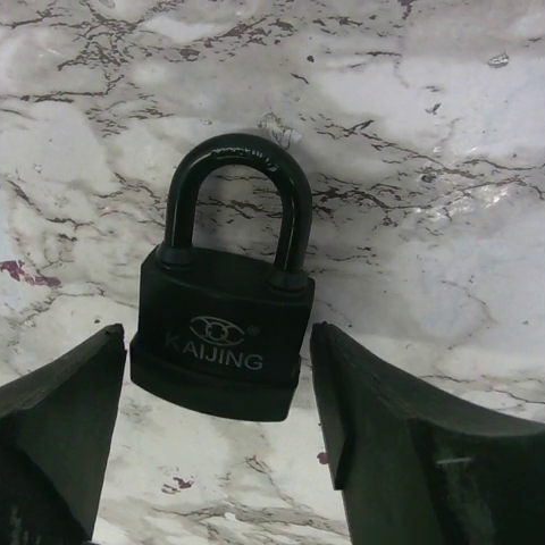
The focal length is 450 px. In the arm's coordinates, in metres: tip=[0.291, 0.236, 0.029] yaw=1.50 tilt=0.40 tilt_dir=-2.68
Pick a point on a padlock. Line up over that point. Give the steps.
Padlock: at (224, 317)
Spot straight below the gripper: (221, 334)
Gap right in the picture ≈ 0.005 m
Gap up in the picture ≈ 0.016 m
Picture right, in the arm's axes = (cos(yaw), sin(yaw)) = (cos(1.50), sin(1.50)) = (0.071, 0.997)
Picture up, in the arm's axes = (-sin(yaw), cos(yaw)) = (-0.997, 0.071)
Move = gap right · picture right + gap up · picture up = 0.005 · (0.071, 0.997) + 0.016 · (-0.997, 0.071) = (-0.016, 0.006) m
Goal = tip + move = (0.291, 0.236) + (-0.016, 0.006) = (0.275, 0.242) m
Length of the move = √((-0.016)² + 0.006²) = 0.017 m
Already lined up (within 0.02 m)? 0.017 < 0.02, so yes
